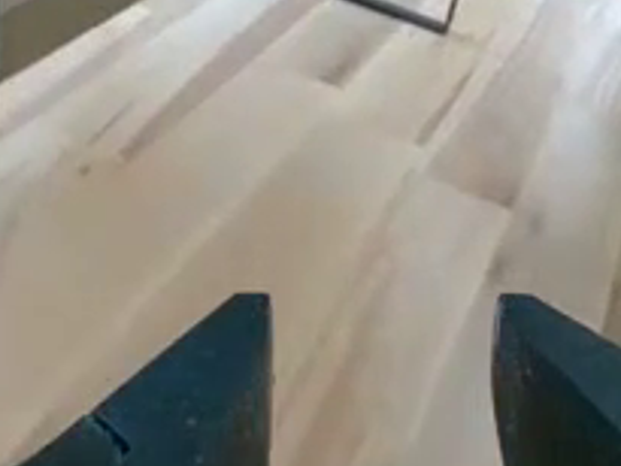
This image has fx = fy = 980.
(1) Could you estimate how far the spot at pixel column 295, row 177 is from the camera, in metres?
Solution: It's about 0.378 m away.
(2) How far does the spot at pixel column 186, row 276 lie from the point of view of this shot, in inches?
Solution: It's 12.6 in away.
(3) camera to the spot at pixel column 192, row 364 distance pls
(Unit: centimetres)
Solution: Depth: 8.5 cm.
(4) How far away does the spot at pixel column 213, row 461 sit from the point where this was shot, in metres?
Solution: Maybe 0.068 m.
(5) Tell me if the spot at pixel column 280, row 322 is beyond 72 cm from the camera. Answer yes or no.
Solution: No
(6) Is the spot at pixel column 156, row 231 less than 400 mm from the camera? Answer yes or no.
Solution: Yes
